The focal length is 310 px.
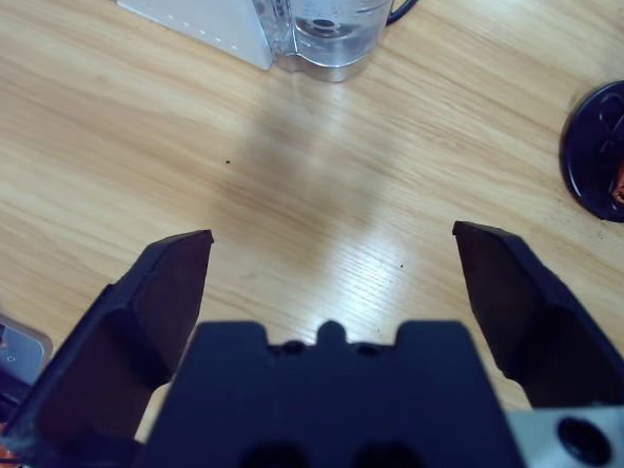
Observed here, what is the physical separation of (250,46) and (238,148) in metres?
0.069

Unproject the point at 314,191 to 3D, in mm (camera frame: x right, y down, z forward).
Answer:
(2, -34, 250)

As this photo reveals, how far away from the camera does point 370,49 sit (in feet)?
0.699

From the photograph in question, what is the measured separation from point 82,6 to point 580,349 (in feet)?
1.180

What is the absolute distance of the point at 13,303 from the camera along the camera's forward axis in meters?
0.268

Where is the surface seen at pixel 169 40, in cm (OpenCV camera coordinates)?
(-10.8, -14.6, 24.8)

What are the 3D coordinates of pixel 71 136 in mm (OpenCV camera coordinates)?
(-188, -76, 256)

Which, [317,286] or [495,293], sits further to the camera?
[317,286]

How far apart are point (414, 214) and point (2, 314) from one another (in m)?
0.355

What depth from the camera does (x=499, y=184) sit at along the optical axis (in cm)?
24.2

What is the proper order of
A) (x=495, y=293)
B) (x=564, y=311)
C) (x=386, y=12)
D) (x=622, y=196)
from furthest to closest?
(x=622, y=196), (x=386, y=12), (x=495, y=293), (x=564, y=311)

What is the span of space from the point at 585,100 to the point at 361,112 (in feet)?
0.569

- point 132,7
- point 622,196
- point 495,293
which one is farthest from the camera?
point 132,7

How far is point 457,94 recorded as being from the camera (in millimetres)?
239

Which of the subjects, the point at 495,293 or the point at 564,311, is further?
the point at 495,293

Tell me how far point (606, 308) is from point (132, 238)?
15.55 inches

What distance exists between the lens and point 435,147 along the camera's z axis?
0.797 feet

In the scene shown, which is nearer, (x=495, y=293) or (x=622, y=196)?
(x=495, y=293)

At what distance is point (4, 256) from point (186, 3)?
0.247 meters

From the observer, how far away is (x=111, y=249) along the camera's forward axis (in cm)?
26.0

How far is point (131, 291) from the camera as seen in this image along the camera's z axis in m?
0.075

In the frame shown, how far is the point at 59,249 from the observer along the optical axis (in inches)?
10.33

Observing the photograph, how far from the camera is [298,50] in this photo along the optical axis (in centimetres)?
21.1
